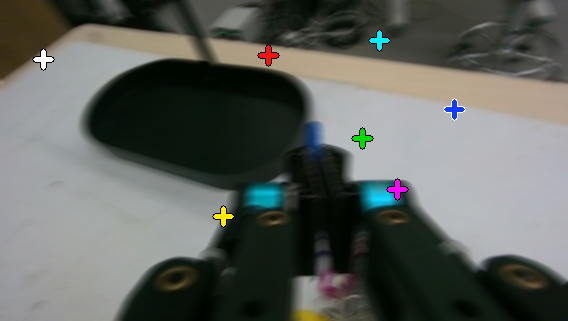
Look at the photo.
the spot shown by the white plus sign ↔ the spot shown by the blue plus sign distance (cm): 75.4
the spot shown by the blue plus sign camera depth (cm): 30.0
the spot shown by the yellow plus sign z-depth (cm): 27.7
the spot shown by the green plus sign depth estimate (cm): 30.1
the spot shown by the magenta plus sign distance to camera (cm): 8.5
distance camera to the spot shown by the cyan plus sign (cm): 142.8
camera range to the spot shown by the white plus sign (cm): 59.8
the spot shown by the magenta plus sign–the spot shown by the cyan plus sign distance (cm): 153.9
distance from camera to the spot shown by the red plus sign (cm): 44.5
